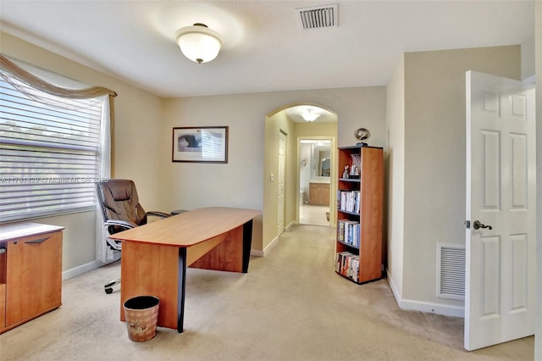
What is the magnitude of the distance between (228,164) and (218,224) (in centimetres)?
159

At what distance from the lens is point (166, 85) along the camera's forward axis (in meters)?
3.51

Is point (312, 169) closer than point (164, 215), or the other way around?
point (164, 215)

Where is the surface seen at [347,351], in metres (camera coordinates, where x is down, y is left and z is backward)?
(1.17, -0.52, -1.75)

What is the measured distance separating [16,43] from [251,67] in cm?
213

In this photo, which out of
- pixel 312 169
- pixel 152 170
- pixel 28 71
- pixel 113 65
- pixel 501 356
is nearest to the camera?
pixel 501 356

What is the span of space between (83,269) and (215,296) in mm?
1697

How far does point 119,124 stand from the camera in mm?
3406

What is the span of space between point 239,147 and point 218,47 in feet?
5.98

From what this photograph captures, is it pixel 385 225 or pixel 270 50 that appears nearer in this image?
pixel 270 50

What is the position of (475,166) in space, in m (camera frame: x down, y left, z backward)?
(-0.10, -1.42, -1.78)

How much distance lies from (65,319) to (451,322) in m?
3.17

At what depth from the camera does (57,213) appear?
8.83 ft

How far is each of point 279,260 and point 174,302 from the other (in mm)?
1870

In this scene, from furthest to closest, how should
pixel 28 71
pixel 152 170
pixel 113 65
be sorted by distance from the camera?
pixel 152 170 > pixel 113 65 > pixel 28 71

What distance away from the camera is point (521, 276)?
188 centimetres

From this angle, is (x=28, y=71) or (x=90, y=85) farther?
(x=90, y=85)

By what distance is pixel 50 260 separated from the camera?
2.14 metres

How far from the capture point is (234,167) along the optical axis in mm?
3869

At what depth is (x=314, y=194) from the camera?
955 centimetres

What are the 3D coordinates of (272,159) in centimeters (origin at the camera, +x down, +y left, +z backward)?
(-34, -2, -416)

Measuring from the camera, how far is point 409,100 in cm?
236

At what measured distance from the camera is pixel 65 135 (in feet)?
9.12
